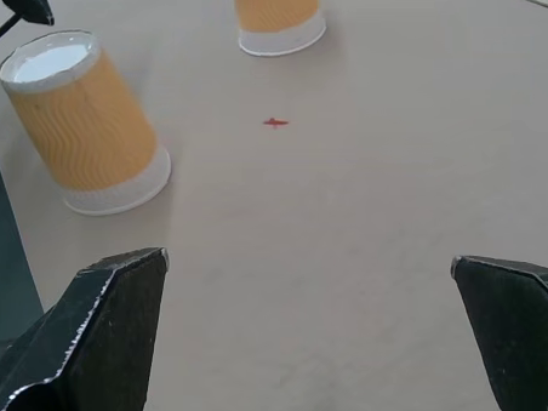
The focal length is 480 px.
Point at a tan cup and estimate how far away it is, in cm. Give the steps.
Location: (92, 136)
Endpoints: (41, 37), (131, 206)
Size in pixels = √((131 − 41)² + (206 − 37)²) = 191 px
Physical size ≈ 10.1 cm
Depth = focal length × physical size ÷ size in pixels = 480 × 10.1 ÷ 191 = 25.4 cm
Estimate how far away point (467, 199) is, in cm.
24.3
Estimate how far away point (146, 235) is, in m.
0.27
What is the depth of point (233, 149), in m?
0.30
